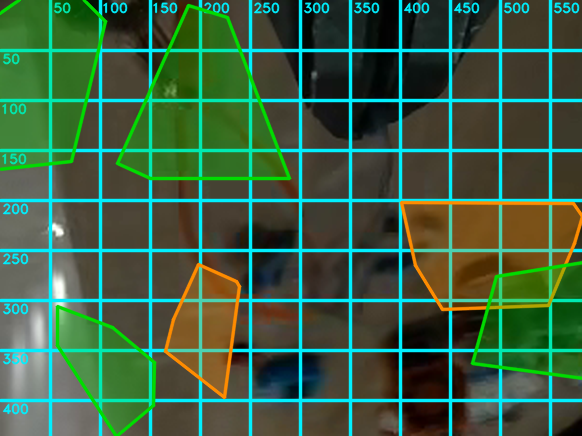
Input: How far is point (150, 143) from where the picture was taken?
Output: 36.9 centimeters
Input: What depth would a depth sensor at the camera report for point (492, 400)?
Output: 88.2 centimeters
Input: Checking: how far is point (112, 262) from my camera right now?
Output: 45.9 centimeters
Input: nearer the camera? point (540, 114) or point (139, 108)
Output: Point (139, 108)
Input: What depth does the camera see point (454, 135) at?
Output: 40.8 centimeters
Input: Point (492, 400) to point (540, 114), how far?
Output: 55.6 centimeters
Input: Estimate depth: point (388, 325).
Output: 63.2 centimeters
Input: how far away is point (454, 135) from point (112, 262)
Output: 21.4 centimeters
